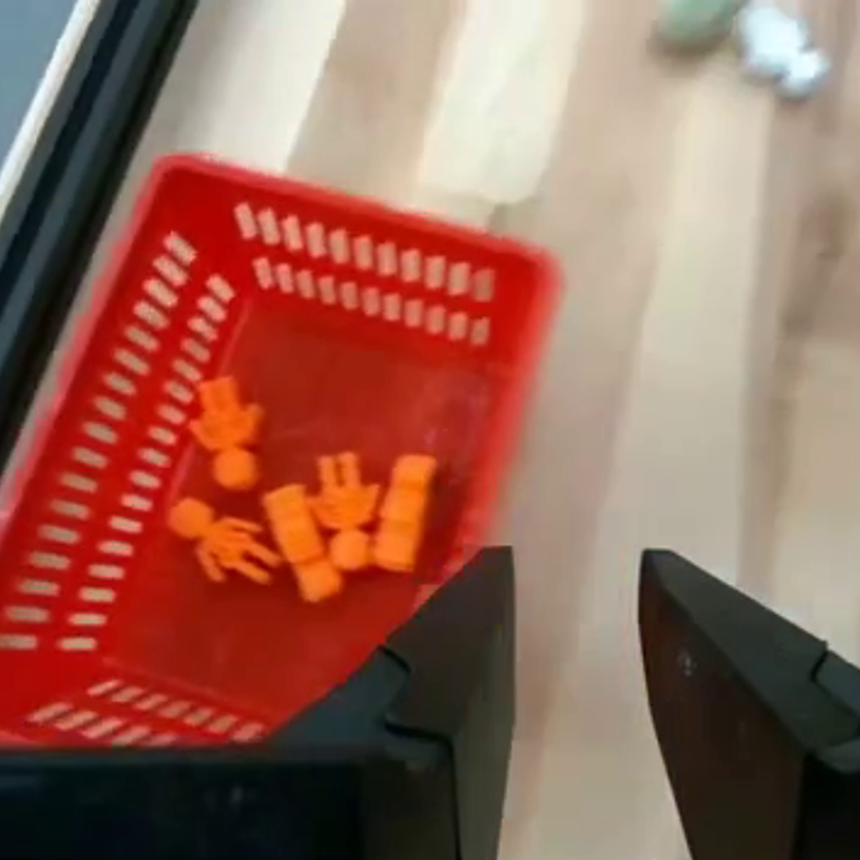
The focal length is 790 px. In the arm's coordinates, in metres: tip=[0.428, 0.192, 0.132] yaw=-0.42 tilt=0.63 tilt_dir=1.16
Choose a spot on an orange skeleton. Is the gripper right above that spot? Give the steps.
Orange skeleton: at (227, 549)
Where the gripper would land: (546, 632)
Error right in the picture ≈ -0.092 m
Error up in the picture ≈ 0.022 m
Picture right, in the arm's axes = (cos(yaw), sin(yaw)) = (cos(-0.42), sin(-0.42)) = (0.913, -0.408)
Picture up, in the arm's axes = (-sin(yaw), cos(yaw)) = (0.408, 0.913)
Move = error right × picture right + error up × picture up = -0.092 × (0.913, -0.408) + 0.022 × (0.408, 0.913) = (-0.075, 0.058) m
New position = tip + move = (0.428, 0.192) + (-0.075, 0.058) = (0.353, 0.250) m
Distance to move = √((-0.075)² + 0.058²) = 0.095 m
Lined up (within 0.02 m)? 0.095 ≥ 0.02, so no
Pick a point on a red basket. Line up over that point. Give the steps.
Red basket: at (369, 313)
Where the gripper would land: (546, 632)
Error right in the picture ≈ -0.056 m
Error up in the picture ≈ 0.098 m
Picture right, in the arm's axes = (cos(yaw), sin(yaw)) = (cos(-0.42), sin(-0.42)) = (0.913, -0.408)
Picture up, in the arm's axes = (-sin(yaw), cos(yaw)) = (0.408, 0.913)
Move = error right × picture right + error up × picture up = -0.056 × (0.913, -0.408) + 0.098 × (0.408, 0.913) = (-0.011, 0.112) m
New position = tip + move = (0.428, 0.192) + (-0.011, 0.112) = (0.417, 0.304) m
Distance to move = √((-0.011)² + 0.112²) = 0.113 m
Lined up before the move (within 0.02 m)? 0.113 ≥ 0.02, so no
